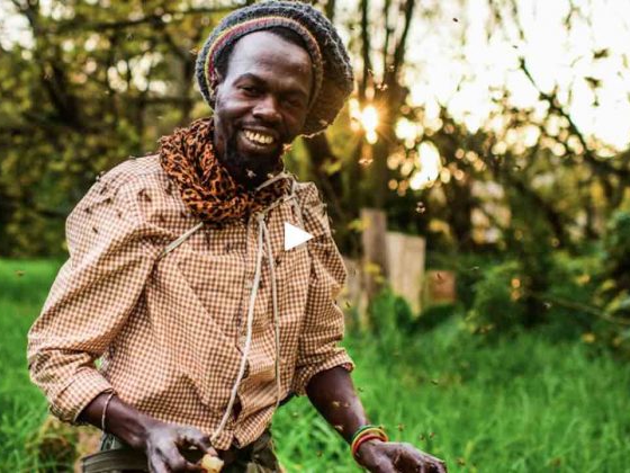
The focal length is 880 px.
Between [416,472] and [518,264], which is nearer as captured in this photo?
[416,472]

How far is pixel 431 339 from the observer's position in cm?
580

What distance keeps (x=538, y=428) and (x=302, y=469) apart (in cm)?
114

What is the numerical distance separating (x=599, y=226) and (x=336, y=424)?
8.35m

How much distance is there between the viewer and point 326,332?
2.17 m

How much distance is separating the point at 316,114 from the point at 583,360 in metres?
4.01

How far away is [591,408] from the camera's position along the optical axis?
4.52 m

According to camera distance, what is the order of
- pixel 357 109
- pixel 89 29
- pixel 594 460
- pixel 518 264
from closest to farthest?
pixel 594 460
pixel 357 109
pixel 89 29
pixel 518 264

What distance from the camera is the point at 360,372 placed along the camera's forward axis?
465 cm

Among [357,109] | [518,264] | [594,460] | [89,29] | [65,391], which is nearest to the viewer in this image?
[65,391]

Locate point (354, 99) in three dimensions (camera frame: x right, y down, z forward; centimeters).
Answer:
(22, -75, 483)

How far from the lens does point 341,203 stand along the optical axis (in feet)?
20.6

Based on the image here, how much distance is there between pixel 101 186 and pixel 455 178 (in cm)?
556

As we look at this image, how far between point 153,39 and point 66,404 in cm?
561

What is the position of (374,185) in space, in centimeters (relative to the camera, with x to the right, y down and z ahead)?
(45, -39, 667)

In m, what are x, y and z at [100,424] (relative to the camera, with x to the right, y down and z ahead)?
(-0.42, 0.37, 1.72)

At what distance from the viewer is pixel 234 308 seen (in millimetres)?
1865

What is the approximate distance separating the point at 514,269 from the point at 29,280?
702cm

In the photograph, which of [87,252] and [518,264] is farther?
[518,264]

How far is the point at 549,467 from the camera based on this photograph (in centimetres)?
357

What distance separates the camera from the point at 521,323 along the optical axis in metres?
7.31

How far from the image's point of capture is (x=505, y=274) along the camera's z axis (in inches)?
265

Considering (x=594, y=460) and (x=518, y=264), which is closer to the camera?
(x=594, y=460)
